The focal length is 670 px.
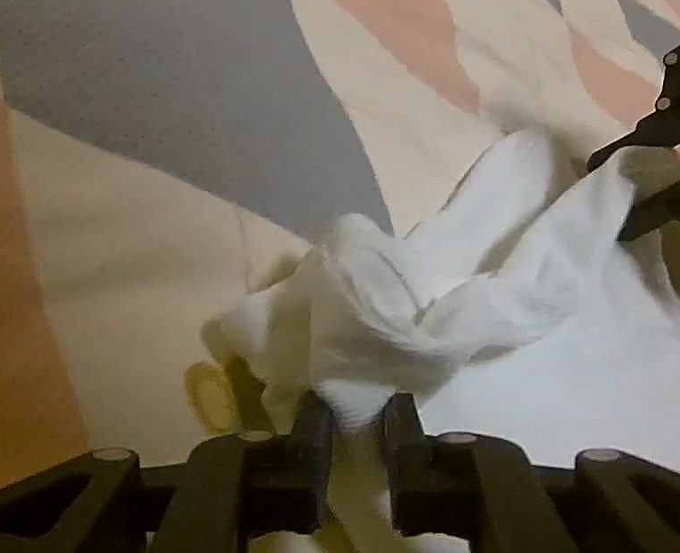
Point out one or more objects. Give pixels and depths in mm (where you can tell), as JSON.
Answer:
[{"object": "garment", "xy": [468, 292]}, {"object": "quilt", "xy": [128, 52], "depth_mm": 183}]

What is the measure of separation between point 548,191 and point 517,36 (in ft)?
0.392

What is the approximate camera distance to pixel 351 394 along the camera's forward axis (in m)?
0.149

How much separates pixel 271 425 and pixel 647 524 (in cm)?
11.6

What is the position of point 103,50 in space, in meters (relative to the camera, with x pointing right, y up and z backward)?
(-0.071, 0.066, -0.177)

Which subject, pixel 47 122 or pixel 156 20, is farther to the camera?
pixel 156 20

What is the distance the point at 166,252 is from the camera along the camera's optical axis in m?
0.168

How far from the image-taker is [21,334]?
14.0 centimetres

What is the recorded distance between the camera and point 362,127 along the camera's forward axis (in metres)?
0.233

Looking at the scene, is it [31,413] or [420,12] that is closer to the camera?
[31,413]

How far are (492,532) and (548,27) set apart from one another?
375 millimetres

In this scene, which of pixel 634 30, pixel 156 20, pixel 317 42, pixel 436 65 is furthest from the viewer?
pixel 634 30

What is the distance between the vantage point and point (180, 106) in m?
0.187

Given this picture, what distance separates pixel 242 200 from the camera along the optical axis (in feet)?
0.617

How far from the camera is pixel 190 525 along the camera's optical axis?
0.249ft

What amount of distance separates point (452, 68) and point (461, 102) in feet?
0.068

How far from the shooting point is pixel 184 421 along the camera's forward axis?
159mm

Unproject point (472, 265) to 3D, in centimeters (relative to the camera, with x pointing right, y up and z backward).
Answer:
(4.7, 0.4, -23.1)
